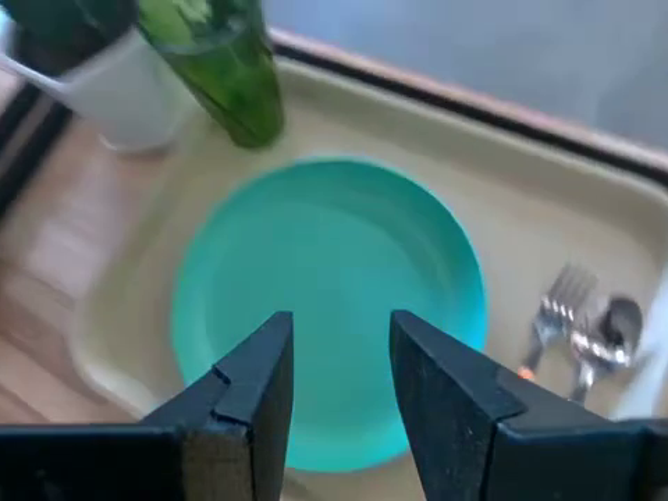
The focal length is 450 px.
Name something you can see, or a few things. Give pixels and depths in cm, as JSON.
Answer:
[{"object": "spoon", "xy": [611, 331], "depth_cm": 34.3}, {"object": "fork", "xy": [553, 313], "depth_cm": 37.1}, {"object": "teal plate", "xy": [329, 284], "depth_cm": 39.3}]

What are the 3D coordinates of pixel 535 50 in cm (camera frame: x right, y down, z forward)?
(58.0, -58.0, 135.4)

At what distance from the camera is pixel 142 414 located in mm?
358

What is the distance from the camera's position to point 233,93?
0.357 metres

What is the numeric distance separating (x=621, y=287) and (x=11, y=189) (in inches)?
23.20

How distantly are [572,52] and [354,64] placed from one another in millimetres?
1170

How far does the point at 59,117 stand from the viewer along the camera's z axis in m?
0.486

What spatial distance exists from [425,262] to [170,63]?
253mm

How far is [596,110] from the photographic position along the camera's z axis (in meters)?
1.273

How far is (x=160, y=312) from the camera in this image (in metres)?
0.405

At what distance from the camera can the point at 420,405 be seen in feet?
0.283

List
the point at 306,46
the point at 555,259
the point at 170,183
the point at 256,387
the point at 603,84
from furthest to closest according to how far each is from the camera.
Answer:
the point at 603,84 → the point at 306,46 → the point at 170,183 → the point at 555,259 → the point at 256,387

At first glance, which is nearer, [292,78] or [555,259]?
[555,259]

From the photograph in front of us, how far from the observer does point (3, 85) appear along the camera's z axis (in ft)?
1.643

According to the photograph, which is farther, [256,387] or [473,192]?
[473,192]

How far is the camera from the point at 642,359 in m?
0.345

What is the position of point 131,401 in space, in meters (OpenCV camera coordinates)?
(-0.169, 0.126, 0.363)

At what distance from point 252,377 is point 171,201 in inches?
15.63
